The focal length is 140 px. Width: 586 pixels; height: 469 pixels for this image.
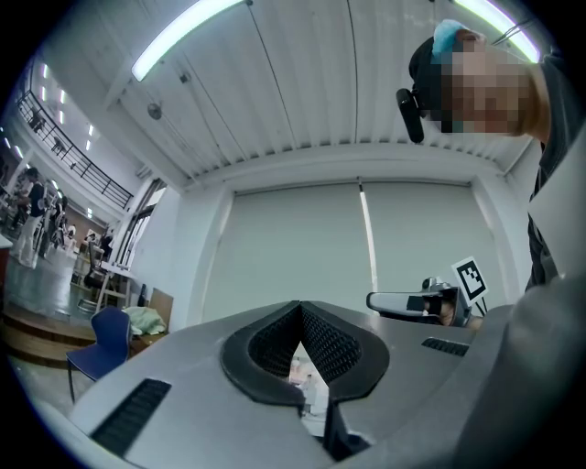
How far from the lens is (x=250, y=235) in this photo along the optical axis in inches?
58.29

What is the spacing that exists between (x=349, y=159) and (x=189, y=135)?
1.93 metres

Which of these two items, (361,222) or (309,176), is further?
(309,176)

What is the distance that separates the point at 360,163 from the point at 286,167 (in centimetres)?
83.0

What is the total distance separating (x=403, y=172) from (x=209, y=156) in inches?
96.96

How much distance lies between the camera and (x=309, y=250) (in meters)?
1.25

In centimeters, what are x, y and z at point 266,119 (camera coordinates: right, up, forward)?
(-30.7, 118.9, 116.2)

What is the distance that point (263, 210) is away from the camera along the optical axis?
5.207ft

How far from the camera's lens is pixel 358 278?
1043 millimetres

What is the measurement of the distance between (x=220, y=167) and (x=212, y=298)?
175.7 cm

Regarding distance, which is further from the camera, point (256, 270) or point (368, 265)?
point (256, 270)

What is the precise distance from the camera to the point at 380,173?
135.0 cm

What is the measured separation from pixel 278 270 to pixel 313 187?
3.285 feet

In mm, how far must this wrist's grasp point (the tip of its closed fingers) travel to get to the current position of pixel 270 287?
1188

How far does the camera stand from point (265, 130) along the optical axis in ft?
4.20

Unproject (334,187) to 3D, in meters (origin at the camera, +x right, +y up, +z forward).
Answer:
(0.427, 0.536, 1.478)

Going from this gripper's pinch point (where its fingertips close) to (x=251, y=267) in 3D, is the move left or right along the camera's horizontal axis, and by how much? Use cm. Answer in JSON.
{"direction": "left", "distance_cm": 46.0}

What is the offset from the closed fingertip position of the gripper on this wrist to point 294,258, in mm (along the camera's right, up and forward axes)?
(-29, -167, 1141)

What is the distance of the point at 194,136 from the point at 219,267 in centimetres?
164.2

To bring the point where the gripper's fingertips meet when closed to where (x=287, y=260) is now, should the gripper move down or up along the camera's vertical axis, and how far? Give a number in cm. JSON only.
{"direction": "down", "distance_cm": 18.6}

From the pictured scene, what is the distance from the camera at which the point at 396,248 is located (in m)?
1.05

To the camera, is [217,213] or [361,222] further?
[217,213]

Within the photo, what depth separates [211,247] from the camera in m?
1.45

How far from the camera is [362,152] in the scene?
49.13 inches

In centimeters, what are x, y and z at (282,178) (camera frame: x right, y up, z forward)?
(-17.4, 69.2, 160.4)
